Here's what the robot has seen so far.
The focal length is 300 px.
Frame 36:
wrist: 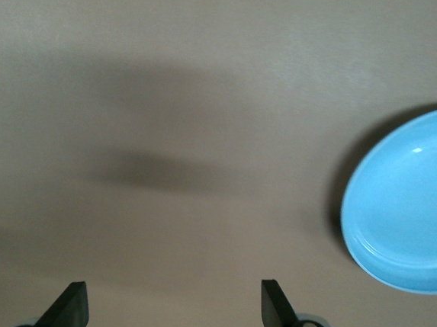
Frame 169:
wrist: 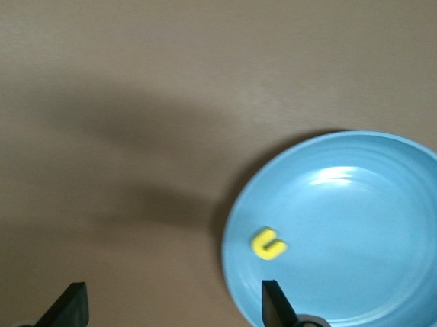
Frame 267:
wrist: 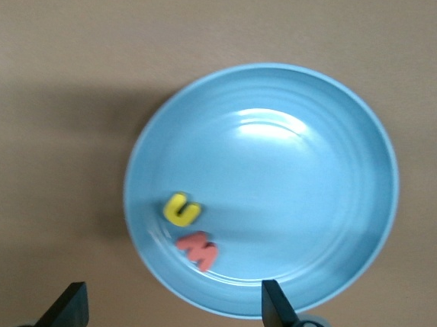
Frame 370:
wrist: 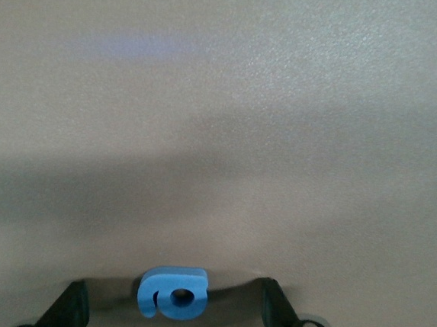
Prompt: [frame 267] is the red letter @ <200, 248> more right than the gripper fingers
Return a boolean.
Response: True

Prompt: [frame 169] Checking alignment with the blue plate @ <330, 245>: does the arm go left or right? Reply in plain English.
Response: The lateral correction needed for the blue plate @ <330, 245> is to the right.

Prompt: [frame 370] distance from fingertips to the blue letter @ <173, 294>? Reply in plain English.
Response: The blue letter @ <173, 294> lies roughly 0.8 inches from the fingertips.

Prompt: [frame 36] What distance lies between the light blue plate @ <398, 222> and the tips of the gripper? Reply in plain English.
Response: The light blue plate @ <398, 222> lies roughly 10.6 inches from the fingertips.

